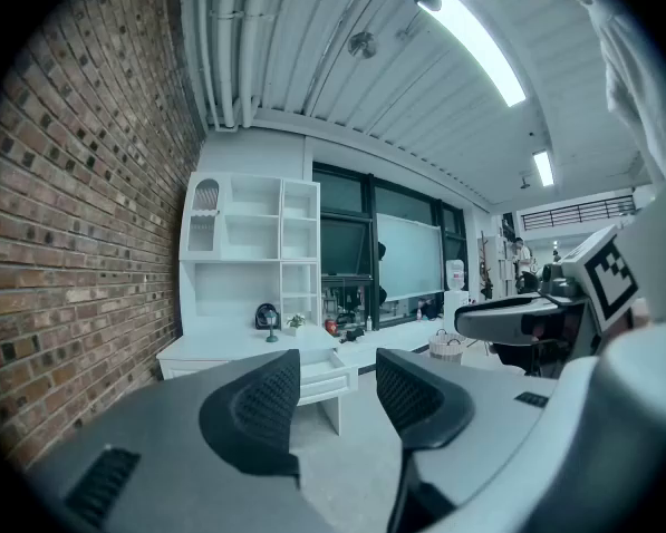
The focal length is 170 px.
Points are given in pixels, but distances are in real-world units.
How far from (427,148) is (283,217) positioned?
7.612 feet

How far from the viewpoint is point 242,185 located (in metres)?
1.22

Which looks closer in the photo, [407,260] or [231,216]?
[231,216]

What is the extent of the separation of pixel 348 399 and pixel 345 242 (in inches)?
69.39

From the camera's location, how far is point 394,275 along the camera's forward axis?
7.794 feet

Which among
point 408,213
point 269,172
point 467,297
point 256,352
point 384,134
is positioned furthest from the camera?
point 408,213

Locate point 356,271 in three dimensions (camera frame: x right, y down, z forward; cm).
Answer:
(31.1, 6.7, 222.2)

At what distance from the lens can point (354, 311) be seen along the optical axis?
219.9cm

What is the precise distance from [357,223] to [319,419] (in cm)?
217.1

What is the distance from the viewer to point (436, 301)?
9.095 ft

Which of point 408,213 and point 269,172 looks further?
point 408,213

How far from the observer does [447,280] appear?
234.6 centimetres

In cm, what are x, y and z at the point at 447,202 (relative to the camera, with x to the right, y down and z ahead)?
(240.9, -135.1, 301.6)

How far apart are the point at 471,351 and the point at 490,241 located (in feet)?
7.53

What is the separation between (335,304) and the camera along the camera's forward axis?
210.8cm

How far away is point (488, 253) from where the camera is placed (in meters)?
2.65

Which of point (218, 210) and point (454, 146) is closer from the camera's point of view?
point (218, 210)

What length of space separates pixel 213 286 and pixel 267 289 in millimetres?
456

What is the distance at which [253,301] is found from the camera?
135.9 cm

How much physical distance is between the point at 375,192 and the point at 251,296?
207.6 centimetres

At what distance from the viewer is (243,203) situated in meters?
1.30

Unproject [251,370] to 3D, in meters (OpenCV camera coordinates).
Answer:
(-0.041, 0.052, 0.072)

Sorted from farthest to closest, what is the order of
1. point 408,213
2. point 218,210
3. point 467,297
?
point 408,213 → point 467,297 → point 218,210
